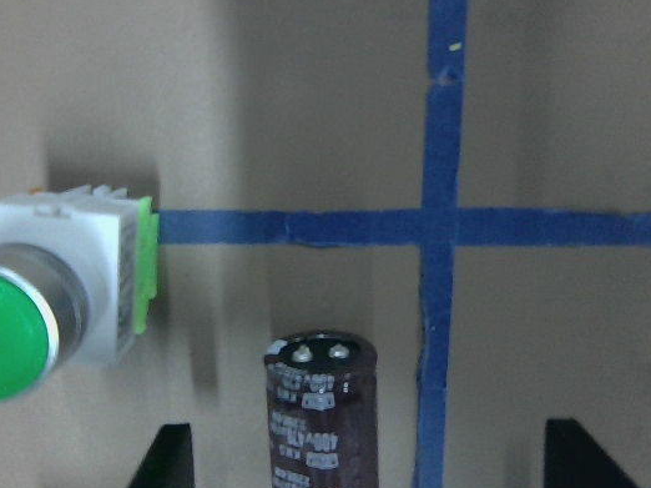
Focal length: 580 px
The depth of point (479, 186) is 0.159 metres.
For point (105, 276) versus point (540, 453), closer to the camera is point (105, 276).
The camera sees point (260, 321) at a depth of 0.168 metres.
